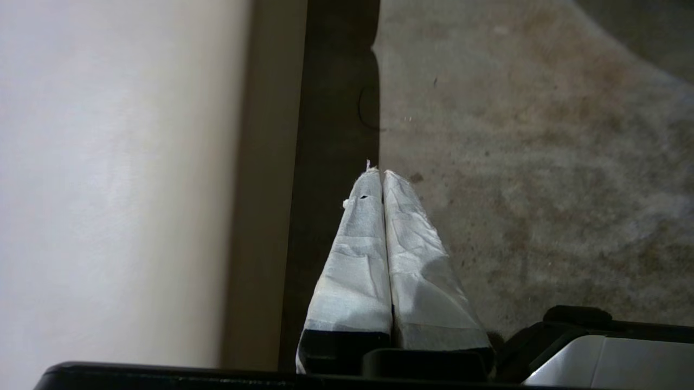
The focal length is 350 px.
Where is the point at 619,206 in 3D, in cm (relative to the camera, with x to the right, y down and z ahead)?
(48.6, 0.9, 62.0)

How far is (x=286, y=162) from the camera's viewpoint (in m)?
0.420

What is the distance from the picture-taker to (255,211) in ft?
0.875

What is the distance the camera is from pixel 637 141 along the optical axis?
63.8 cm

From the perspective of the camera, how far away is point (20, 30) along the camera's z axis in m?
0.223

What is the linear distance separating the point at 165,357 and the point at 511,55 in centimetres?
73.5

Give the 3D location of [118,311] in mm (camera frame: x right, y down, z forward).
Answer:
(-126, 61, 195)

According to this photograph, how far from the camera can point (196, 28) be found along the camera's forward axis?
0.745ft

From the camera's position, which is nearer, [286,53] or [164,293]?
[164,293]

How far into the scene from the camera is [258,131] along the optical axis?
0.263m

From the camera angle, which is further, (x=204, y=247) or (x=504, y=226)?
(x=504, y=226)

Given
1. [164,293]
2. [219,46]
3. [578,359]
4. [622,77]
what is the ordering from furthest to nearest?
[622,77], [578,359], [219,46], [164,293]

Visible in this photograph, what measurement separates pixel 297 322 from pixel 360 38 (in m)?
0.547

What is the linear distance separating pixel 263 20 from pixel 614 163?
2.180 feet

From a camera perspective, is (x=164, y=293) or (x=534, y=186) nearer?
(x=164, y=293)

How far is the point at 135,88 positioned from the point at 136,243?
0.315ft

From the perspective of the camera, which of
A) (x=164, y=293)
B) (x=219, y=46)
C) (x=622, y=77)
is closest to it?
(x=164, y=293)

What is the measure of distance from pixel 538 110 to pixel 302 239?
0.500 m

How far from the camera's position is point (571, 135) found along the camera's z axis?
644 mm

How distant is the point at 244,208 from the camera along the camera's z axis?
0.779 ft

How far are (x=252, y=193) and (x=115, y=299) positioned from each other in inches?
4.13

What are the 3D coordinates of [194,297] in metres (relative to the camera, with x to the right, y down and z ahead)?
(-0.087, 0.056, 0.203)

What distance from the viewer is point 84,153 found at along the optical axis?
0.208m
